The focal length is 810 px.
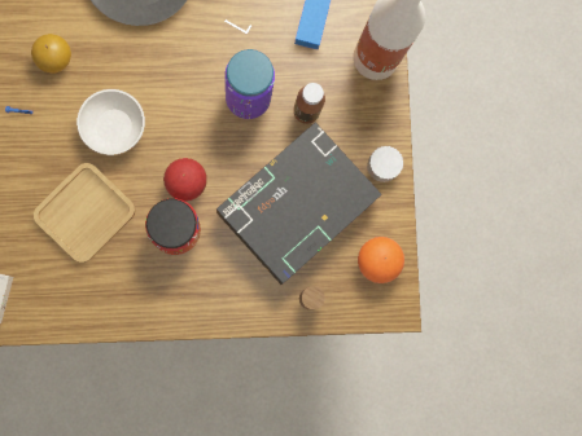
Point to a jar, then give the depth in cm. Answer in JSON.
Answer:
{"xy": [173, 227], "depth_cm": 118.4}

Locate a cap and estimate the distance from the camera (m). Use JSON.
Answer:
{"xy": [385, 163], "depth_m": 1.283}

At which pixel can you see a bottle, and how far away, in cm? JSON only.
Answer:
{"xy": [309, 104], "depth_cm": 122.3}

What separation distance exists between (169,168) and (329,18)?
370 millimetres

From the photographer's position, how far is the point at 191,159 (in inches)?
49.12

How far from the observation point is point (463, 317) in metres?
2.05

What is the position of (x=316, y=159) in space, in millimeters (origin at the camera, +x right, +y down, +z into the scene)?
(40, -90, 1248)

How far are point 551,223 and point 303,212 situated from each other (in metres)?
1.08

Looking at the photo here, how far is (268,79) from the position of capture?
1173mm

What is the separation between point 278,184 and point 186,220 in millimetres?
154

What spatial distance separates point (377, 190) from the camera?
1249 millimetres

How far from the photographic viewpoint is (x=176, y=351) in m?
1.99

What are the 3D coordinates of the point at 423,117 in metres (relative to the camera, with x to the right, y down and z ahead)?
(0.343, -0.262, 2.108)

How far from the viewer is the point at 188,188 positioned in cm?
123.0

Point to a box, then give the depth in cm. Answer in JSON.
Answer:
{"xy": [298, 203], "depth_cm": 123.8}

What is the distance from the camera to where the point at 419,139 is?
210.0 cm

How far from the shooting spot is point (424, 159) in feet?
6.87

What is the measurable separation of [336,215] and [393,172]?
0.12 metres
